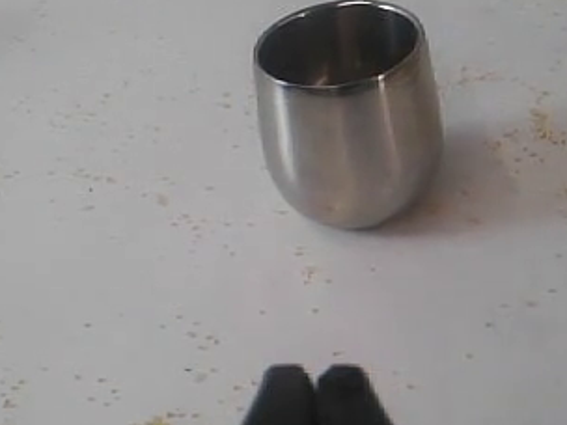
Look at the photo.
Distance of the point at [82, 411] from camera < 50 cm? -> yes
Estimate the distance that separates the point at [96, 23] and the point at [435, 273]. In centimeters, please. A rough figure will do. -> 31
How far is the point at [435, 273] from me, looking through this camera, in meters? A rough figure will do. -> 0.35
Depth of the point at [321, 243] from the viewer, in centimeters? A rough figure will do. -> 37
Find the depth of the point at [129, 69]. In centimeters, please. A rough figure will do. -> 52
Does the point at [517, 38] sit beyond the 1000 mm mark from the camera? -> no
